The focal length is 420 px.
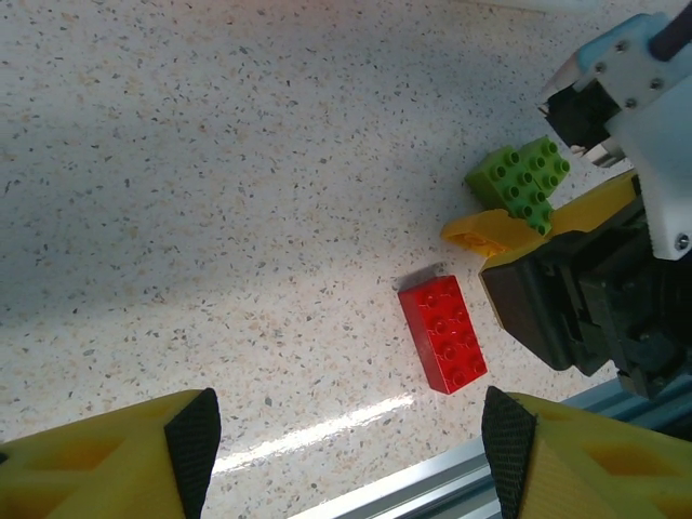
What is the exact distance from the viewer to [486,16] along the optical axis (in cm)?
30.2

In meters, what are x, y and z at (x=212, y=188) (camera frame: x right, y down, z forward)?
(-0.070, -0.037, 0.220)

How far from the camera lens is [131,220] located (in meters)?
0.205

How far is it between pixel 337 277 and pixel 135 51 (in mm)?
157

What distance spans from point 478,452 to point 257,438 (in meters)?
0.147

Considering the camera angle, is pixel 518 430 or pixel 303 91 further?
pixel 303 91

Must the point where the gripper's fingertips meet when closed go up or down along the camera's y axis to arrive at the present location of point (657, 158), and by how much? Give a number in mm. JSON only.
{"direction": "up", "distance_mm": 66}

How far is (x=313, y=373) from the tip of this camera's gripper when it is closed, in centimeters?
14.5

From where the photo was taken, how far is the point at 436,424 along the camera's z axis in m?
0.261

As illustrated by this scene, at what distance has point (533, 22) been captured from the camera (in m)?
0.320

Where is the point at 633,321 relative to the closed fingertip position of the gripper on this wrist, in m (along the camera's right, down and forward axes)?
(0.102, -0.012, 0.056)

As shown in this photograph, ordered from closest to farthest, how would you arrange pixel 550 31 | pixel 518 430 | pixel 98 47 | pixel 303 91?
pixel 518 430
pixel 98 47
pixel 303 91
pixel 550 31

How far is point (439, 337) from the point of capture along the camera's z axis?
24.4 cm

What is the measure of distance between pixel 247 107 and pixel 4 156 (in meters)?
0.114

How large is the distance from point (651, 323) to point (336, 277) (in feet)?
0.488

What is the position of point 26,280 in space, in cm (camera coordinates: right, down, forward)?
(-14.3, 1.0, 18.7)

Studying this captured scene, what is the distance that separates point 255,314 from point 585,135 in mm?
169

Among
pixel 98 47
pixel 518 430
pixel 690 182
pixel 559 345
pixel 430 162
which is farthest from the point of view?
pixel 430 162

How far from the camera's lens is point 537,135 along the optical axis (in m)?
0.313

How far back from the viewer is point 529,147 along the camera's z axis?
0.294m

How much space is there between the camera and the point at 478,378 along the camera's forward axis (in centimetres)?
27.5

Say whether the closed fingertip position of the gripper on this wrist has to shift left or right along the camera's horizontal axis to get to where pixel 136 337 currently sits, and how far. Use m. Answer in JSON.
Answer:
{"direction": "left", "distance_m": 0.102}

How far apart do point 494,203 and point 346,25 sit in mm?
147

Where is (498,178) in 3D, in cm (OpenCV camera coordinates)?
(9.7, -5.1, 26.6)

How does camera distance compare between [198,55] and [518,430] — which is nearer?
[518,430]

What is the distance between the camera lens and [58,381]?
0.618 ft
